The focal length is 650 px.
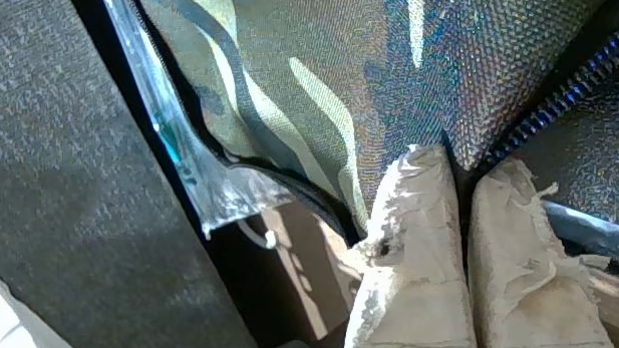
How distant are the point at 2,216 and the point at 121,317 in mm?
203

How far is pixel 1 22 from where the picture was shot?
26.48 inches

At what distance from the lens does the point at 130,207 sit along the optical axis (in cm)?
81.3

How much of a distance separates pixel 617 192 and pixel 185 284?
0.752m

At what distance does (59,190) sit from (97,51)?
157 mm

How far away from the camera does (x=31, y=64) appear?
0.701 meters

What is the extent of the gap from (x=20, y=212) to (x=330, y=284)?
0.399 m

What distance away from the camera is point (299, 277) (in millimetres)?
994

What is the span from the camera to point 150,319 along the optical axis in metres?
0.880

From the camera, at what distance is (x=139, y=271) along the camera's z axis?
84.7 cm

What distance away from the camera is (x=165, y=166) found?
837 millimetres

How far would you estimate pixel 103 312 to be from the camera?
2.729ft

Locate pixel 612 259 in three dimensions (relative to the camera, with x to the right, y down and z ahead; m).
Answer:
(0.117, 0.033, 0.235)

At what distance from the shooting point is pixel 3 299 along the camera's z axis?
0.746 metres

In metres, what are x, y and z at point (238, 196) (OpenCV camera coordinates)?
(-0.081, 0.027, 0.784)

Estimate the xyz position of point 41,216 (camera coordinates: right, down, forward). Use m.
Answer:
(-0.288, 0.048, 0.750)
